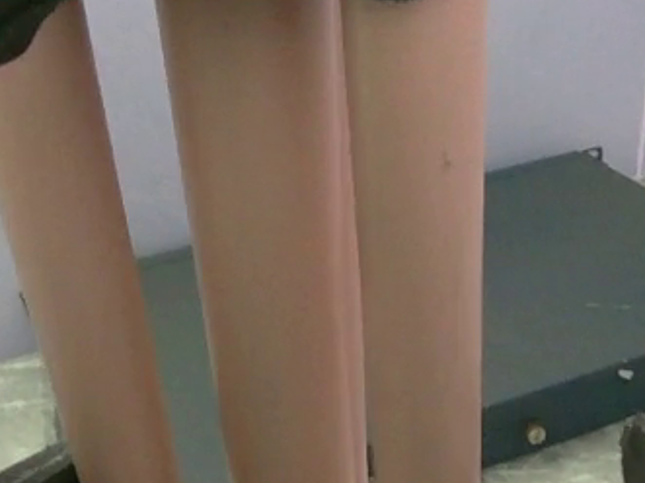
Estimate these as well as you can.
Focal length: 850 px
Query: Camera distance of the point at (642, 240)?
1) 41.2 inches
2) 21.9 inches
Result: 2
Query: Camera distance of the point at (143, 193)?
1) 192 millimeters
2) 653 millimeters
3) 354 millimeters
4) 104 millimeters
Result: 2
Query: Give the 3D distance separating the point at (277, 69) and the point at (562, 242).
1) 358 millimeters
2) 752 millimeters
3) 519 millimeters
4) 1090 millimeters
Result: 3
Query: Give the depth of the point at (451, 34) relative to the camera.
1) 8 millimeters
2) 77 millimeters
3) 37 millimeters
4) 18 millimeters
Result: 2
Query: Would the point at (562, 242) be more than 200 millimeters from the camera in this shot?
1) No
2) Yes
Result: 2
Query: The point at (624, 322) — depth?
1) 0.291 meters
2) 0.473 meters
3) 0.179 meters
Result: 2
